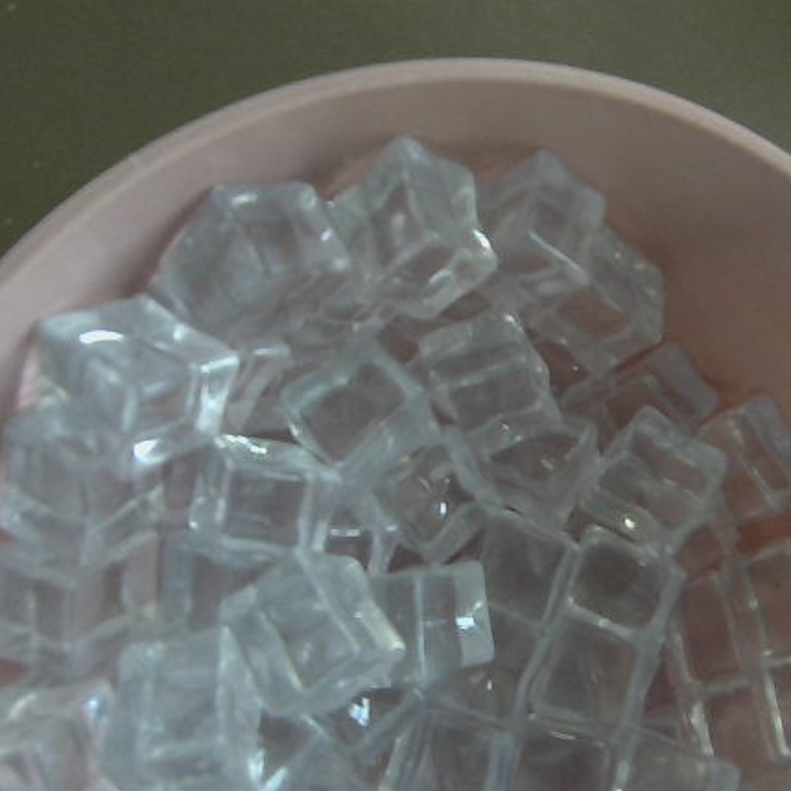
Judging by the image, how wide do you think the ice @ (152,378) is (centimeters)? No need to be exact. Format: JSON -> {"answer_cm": 2}
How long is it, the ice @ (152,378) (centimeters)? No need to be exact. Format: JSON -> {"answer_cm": 3}
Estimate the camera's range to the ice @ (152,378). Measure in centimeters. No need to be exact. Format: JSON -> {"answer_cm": 14}
